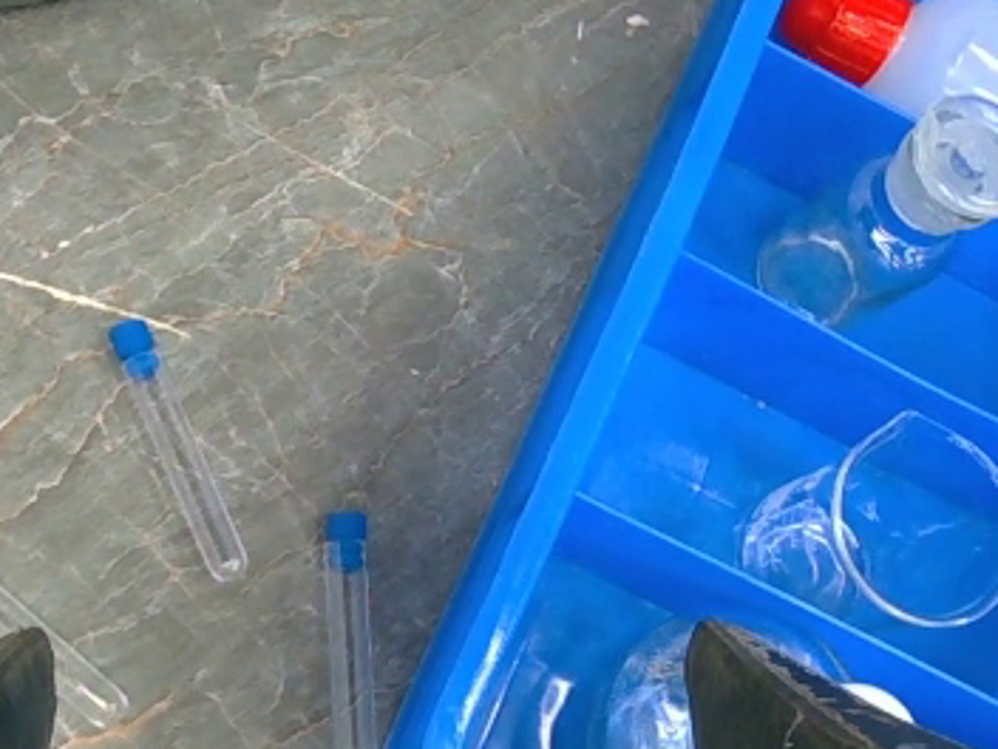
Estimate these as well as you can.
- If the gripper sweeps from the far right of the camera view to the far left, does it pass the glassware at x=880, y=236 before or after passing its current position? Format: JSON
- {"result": "before"}
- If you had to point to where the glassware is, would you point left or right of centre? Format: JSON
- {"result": "right"}
